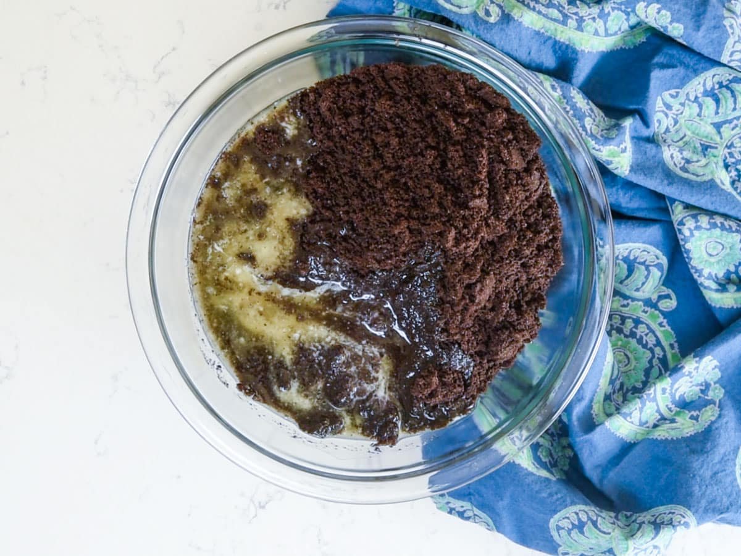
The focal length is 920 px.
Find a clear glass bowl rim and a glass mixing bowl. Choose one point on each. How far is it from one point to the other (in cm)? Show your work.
Clear glass bowl rim: at (148, 301), depth ≈ 47.1 cm
Glass mixing bowl: at (275, 432), depth ≈ 48.8 cm
Gap in the image plane ≈ 9.4 cm
Depth gap = 48.8 - 47.1 = 1.7 cm
Total distance = √(gap in the image plane² + depth gap²) = √(9.4² + 1.7²) = 9.6 cm
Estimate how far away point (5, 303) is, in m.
0.513
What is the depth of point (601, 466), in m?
0.497
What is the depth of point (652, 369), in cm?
49.9
